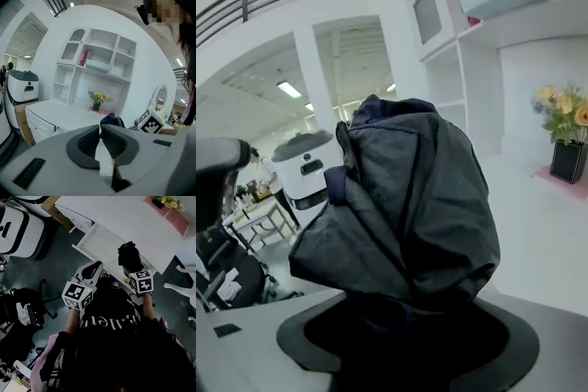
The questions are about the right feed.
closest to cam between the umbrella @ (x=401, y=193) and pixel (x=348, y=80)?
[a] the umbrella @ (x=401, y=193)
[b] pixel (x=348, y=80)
a
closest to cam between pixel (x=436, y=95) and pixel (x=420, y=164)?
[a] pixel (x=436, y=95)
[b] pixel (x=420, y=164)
b
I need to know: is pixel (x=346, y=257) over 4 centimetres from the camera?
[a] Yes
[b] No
a
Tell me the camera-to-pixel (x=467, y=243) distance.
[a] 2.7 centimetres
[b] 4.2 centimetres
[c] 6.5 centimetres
c
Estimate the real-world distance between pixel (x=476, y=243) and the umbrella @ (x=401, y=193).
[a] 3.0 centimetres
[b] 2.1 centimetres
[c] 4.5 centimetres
c
